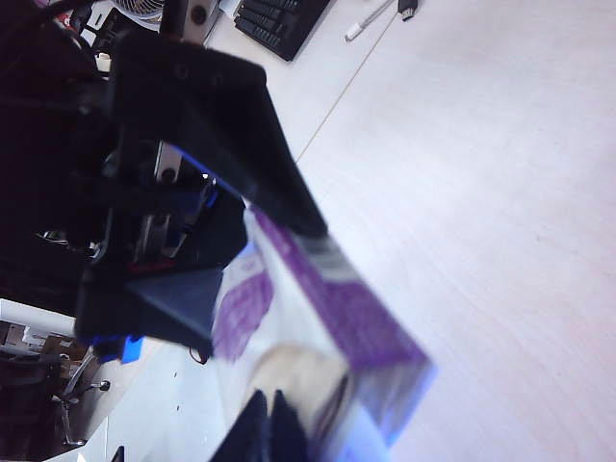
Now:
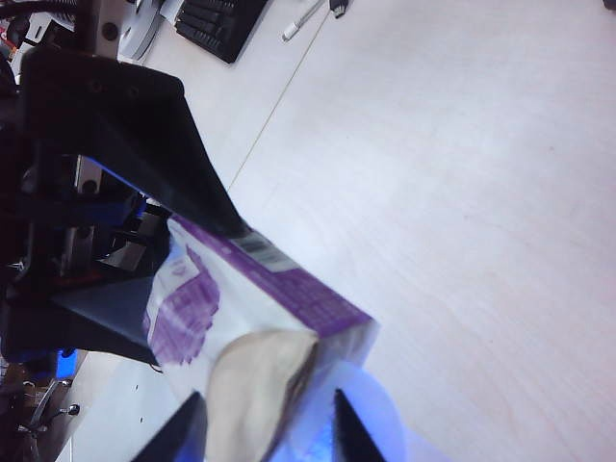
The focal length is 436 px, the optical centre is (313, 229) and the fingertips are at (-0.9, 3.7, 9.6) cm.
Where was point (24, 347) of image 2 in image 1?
[97, 331]
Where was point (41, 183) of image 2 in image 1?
[123, 168]
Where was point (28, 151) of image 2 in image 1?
[111, 136]
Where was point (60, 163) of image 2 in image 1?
[138, 148]
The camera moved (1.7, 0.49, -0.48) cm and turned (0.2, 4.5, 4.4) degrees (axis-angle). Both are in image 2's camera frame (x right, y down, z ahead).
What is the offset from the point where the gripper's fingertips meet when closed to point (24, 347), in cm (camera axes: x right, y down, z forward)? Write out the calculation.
Match in image 1: (97, 331)
Lens distortion: small
Without the rotation = (97, 331) rotated by (-0.2, -4.5, -4.4) degrees = (61, 355)
Shift in x = 61 - 24 = 37 px
Pixels from centre = 61 - 313 = -252 px
Depth = (focal length * move right - pixels from centre * move ahead) / shift = (436 * 1.7 - (-252) * (-0.48)) / 37 = (741.2 - 120.96) / 37 = 620.24 / 37 = 16.8 cm
Right of the camera = (x - centre x) * depth / focal length = (24 - 313) * 16.8 / 436 = -11.1 cm
Down from the camera = (y - centre y) * depth / focal length = (347 - 229) * 16.8 / 436 = 4.5 cm
From the fingertips = (right, down, depth) - fingertips = (-11.1, 4.5, 16.8) - (-0.9, 3.7, 9.6) = (-10.2, 0.8, 7.2) cm
Between the fingers? no
